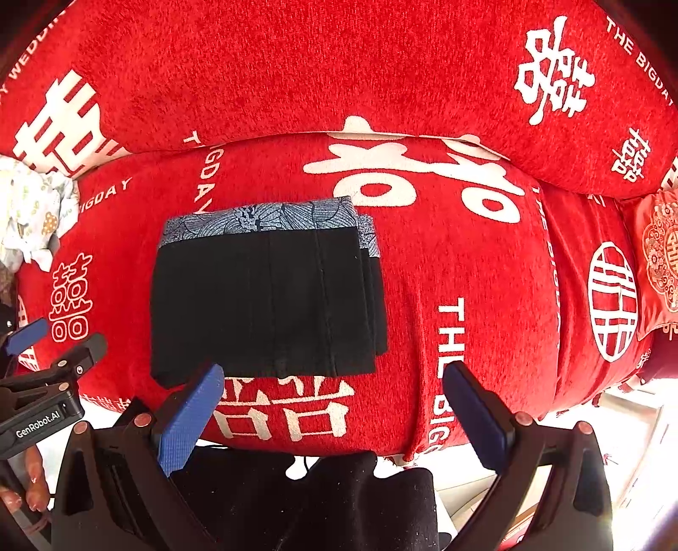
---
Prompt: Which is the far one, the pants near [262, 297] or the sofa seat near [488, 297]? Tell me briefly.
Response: The sofa seat is the farther one.

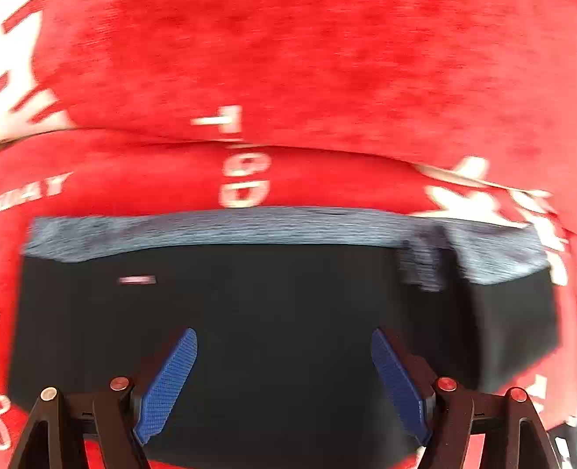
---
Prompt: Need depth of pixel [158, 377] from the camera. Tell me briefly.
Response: Close to 7.8 cm.

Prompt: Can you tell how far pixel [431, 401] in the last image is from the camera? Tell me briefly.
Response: I'd estimate 6.6 cm.

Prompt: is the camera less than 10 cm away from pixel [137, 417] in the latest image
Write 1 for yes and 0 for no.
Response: 1

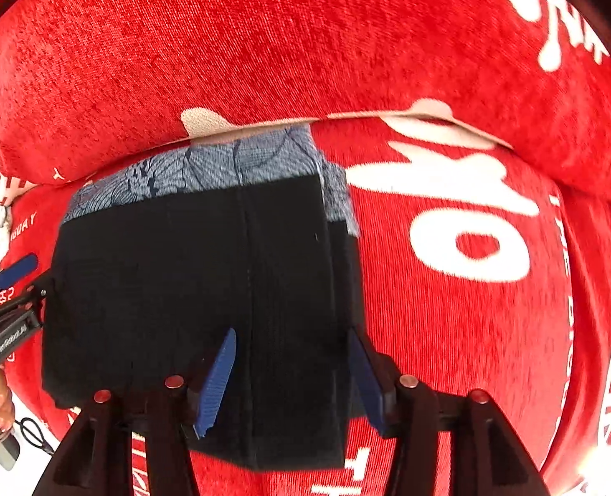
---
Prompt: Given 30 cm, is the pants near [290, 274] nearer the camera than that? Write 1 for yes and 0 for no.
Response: 1

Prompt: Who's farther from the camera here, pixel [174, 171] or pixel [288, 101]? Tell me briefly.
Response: Pixel [288, 101] is further.

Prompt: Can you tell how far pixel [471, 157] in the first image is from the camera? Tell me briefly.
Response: Somewhere near 38.6 cm.

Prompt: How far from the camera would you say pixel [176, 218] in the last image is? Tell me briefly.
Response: Approximately 15.1 cm.

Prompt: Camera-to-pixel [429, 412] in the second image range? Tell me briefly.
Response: That's 6.4 cm.

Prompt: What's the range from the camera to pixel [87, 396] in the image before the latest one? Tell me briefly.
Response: I'd estimate 6.1 cm.

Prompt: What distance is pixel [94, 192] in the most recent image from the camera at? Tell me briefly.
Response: It's roughly 16.2 cm from the lens.

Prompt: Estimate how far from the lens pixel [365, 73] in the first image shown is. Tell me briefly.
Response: Depth: 24.8 cm.

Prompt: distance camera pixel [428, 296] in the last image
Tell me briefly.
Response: 18.2 cm, roughly.

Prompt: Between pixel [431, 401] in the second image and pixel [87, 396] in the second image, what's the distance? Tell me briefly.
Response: ~11.6 cm

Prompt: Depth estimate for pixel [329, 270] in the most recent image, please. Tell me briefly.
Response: Somewhere near 13.8 cm.

